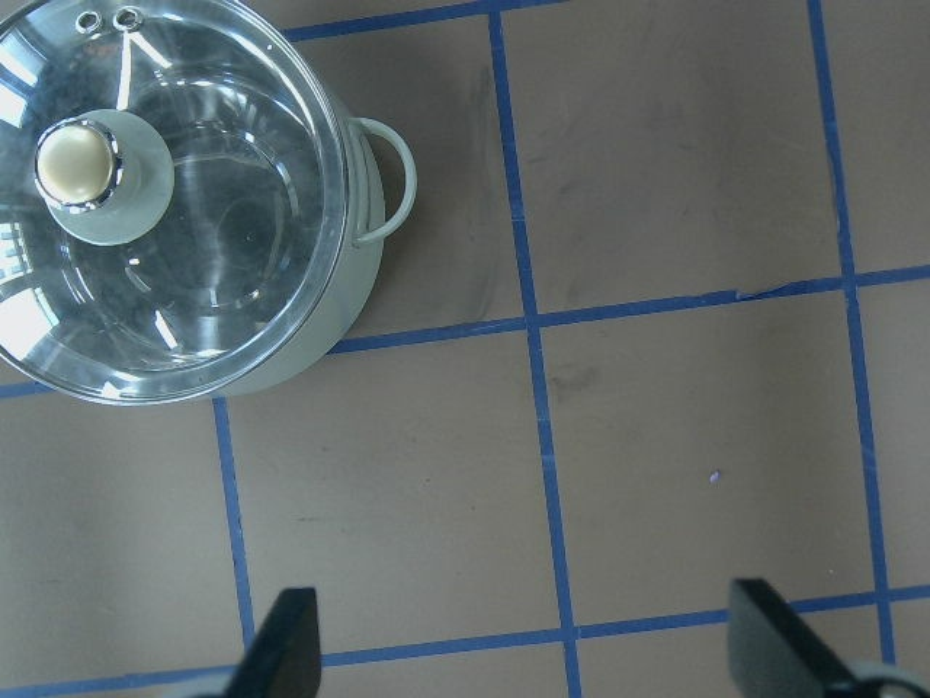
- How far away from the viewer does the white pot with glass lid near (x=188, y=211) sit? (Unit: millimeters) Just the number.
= 428
